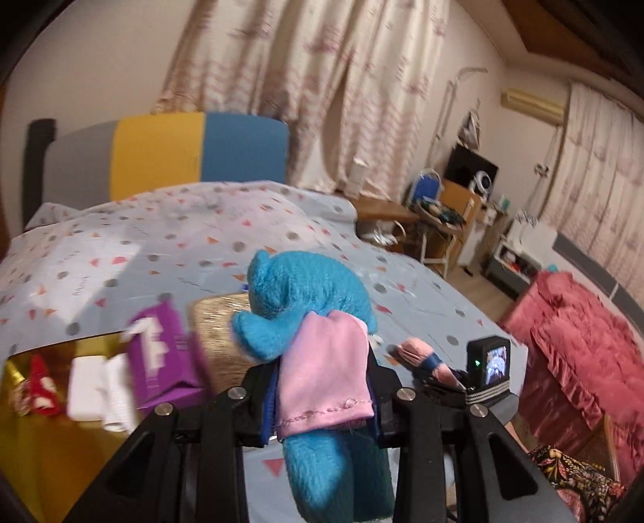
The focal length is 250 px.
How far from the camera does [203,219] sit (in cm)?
66.7

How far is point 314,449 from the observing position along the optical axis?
0.241 feet

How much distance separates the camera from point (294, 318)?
110mm

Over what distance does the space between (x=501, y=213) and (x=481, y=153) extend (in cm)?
72.4

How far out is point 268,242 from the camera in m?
0.613

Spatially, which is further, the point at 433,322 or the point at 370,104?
the point at 370,104

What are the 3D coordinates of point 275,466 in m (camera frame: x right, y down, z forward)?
(-0.051, 0.212, 0.223)

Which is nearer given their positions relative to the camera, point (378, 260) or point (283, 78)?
point (378, 260)

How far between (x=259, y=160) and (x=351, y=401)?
1.052 meters

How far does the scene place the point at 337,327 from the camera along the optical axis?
0.352ft

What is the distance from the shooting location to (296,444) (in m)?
0.074

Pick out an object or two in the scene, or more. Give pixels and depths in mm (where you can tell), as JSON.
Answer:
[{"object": "purple box", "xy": [161, 354], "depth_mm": 168}, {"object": "red sofa", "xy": [572, 346]}, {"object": "blue plush toy", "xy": [310, 298], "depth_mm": 121}]

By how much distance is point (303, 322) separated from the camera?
0.360 feet

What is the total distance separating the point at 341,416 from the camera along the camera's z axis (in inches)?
2.98

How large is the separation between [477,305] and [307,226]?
1.743m

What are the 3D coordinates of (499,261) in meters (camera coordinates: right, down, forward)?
(1.898, -0.209, 2.119)

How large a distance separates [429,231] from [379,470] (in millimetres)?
2227

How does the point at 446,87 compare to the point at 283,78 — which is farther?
the point at 446,87
